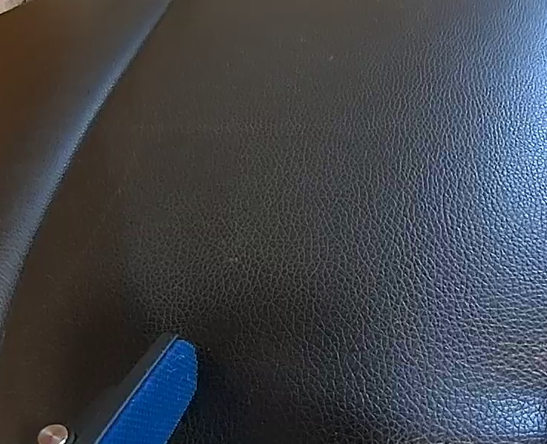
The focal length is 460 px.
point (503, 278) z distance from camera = 12 cm.
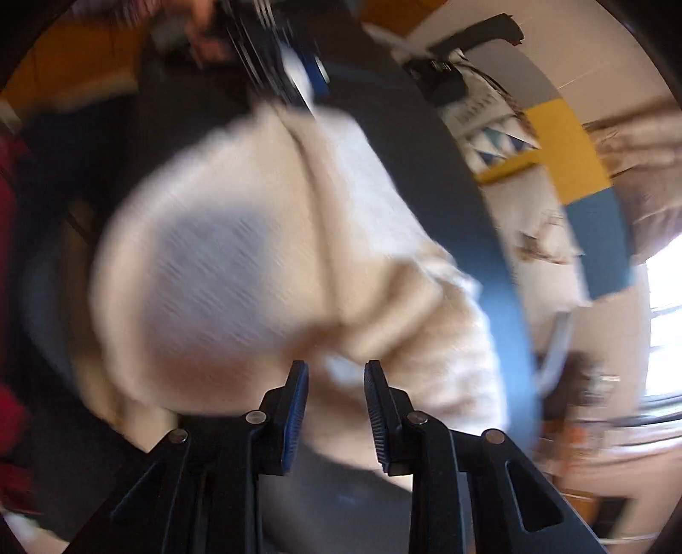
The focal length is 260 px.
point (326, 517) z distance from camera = 17 cm.
